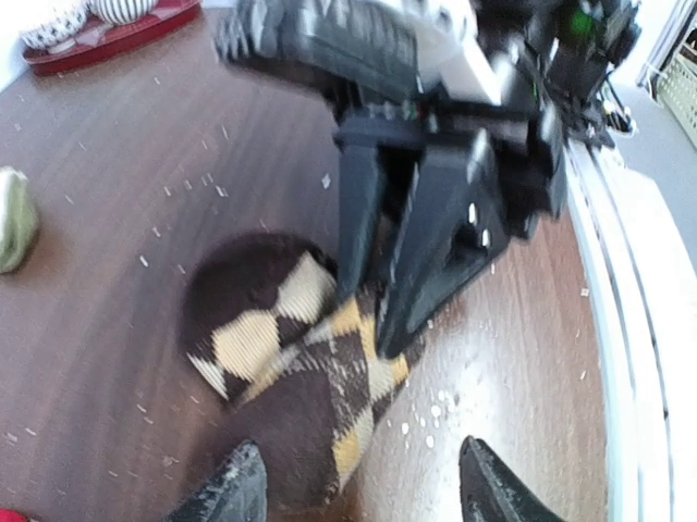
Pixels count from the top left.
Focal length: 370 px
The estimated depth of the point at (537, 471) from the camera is 146 millimetres.
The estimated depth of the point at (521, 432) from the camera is 157 millimetres.
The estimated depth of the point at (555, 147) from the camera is 109 millimetres.
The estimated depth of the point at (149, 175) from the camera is 225 millimetres.
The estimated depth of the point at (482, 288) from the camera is 201 millimetres.
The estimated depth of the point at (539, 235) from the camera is 228 millimetres.
